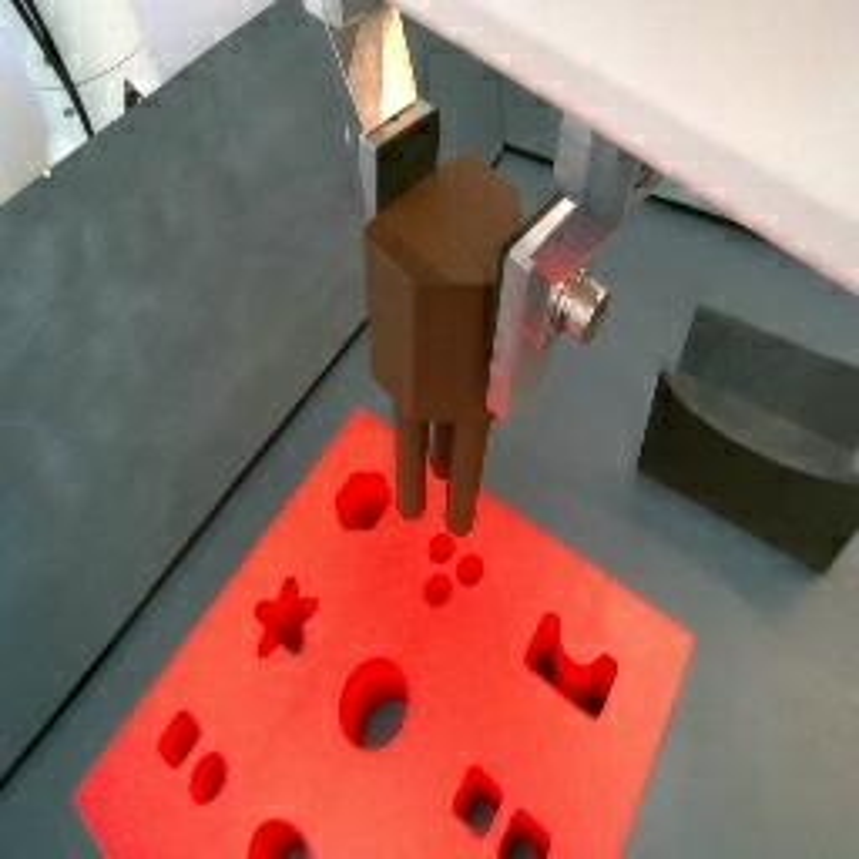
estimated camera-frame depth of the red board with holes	29 cm
